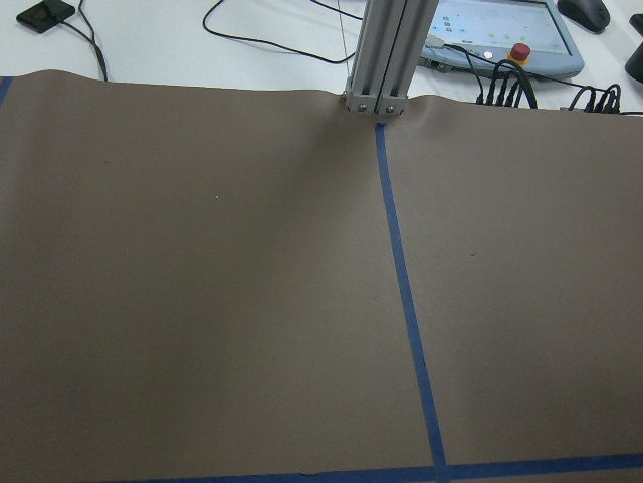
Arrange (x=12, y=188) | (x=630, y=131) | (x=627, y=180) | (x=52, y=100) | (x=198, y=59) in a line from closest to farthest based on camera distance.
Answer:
(x=12, y=188)
(x=52, y=100)
(x=627, y=180)
(x=630, y=131)
(x=198, y=59)

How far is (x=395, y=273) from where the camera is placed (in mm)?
426

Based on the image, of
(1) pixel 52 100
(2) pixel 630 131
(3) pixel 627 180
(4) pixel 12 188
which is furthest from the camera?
(2) pixel 630 131

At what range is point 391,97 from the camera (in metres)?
0.514

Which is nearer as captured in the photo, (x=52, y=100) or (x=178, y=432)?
(x=178, y=432)

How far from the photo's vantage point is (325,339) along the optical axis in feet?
1.258

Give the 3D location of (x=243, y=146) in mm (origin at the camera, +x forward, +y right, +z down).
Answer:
(485, -81, -101)

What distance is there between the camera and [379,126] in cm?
52.2

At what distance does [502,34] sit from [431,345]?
0.641 metres

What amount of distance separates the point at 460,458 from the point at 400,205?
234mm

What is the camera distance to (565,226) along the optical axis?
482 millimetres

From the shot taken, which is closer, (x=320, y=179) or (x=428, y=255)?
(x=428, y=255)

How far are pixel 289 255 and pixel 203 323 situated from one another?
9.7 cm

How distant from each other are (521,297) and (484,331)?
5.6cm

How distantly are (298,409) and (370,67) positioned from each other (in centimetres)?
33.9

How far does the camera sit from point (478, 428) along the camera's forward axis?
0.361m

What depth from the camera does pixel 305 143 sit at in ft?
1.631

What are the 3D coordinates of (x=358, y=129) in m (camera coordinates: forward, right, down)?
(0.517, 0.041, -0.127)

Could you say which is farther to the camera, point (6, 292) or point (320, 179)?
point (320, 179)

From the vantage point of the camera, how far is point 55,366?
34.5cm

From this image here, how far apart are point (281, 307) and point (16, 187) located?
0.878 feet

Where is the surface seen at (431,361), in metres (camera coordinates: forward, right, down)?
(0.385, 0.091, 0.097)

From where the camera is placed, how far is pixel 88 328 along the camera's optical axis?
364 mm
